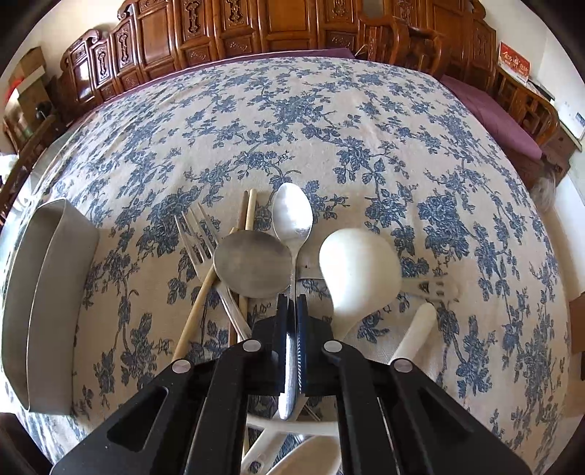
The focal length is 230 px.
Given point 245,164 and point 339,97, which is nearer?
point 245,164

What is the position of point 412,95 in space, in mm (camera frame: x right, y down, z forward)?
(200, -249, 269)

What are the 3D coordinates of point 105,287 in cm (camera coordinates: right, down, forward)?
(-15.8, 3.4, 14.1)

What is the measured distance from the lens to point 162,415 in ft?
0.130

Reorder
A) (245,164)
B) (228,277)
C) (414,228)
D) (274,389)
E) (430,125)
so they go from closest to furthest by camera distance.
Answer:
(274,389)
(228,277)
(414,228)
(245,164)
(430,125)

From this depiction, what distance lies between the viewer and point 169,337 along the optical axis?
4.86 inches

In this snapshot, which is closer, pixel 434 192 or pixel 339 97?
pixel 434 192

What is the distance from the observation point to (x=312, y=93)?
261 mm

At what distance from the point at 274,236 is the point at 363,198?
7.6cm

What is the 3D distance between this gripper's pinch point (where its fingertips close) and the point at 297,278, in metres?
0.019

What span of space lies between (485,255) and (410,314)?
95 mm

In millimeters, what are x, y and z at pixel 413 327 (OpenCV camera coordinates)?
(76, 50, 119)

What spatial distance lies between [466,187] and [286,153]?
185mm

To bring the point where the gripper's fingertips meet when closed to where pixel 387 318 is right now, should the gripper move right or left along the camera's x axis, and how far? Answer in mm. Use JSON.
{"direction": "right", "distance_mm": 57}

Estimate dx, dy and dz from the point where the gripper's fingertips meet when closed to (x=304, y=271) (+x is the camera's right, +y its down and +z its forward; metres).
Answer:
(0.007, -0.021, 0.012)

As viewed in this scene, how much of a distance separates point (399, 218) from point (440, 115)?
0.795 ft

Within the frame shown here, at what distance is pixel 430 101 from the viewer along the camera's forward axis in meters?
0.265

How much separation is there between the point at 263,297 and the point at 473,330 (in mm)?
148

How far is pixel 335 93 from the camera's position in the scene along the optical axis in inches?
10.24

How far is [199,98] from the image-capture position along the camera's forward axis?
0.285m

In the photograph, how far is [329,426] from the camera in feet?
0.289

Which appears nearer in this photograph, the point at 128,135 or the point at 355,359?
the point at 355,359

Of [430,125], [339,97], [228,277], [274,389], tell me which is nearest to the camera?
[274,389]

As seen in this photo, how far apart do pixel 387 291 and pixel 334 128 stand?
7.09 inches

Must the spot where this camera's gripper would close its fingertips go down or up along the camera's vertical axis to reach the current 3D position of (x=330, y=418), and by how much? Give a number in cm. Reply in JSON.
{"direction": "down", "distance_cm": 6.0}

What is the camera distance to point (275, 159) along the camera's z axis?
0.192 m

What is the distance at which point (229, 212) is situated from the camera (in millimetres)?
167
